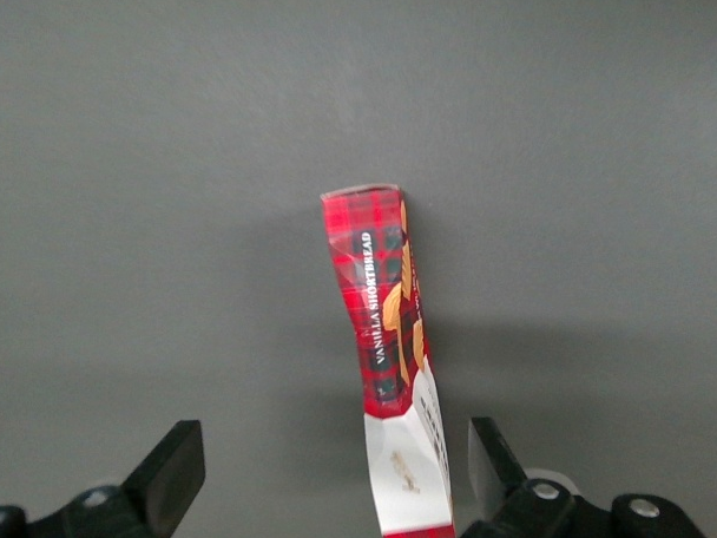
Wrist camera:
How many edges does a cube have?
Twelve edges
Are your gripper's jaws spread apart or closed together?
My gripper's jaws are spread apart.
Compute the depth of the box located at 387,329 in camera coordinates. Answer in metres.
0.254
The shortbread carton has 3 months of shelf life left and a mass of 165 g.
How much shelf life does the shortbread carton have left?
The shortbread carton has 3 months of shelf life left.
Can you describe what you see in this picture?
A long red tartan and white carton labelled vanilla shortbread lies on a plain grey surface, with the two black jaws of my gripper at the bottom edge.
